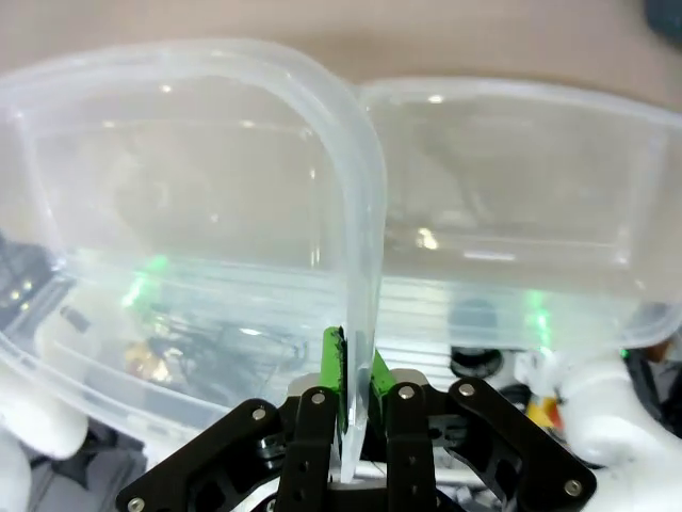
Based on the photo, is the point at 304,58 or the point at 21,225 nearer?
the point at 304,58

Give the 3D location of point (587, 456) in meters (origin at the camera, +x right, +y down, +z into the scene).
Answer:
(0.299, 0.233, 0.360)

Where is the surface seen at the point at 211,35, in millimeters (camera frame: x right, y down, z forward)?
(-115, -202, 288)

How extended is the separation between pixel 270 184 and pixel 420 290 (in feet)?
0.65

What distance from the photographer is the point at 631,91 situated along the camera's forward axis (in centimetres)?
24.6

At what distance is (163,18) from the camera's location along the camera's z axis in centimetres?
28.2

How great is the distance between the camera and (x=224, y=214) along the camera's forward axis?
0.37 meters

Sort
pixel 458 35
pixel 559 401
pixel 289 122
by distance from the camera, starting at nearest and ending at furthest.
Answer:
pixel 458 35 → pixel 289 122 → pixel 559 401

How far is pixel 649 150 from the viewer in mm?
270

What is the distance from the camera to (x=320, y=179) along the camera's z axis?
0.33 metres

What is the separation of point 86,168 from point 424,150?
1.253ft

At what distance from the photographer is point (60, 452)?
394mm

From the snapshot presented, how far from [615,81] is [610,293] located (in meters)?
0.24

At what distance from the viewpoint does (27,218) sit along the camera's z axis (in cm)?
45.4

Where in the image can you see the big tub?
(213, 63)

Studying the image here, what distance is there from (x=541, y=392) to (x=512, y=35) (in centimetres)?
48.4

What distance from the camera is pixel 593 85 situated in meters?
0.25

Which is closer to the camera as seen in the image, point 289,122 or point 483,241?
point 289,122

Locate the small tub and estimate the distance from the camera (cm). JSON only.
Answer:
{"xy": [512, 96], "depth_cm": 27.9}
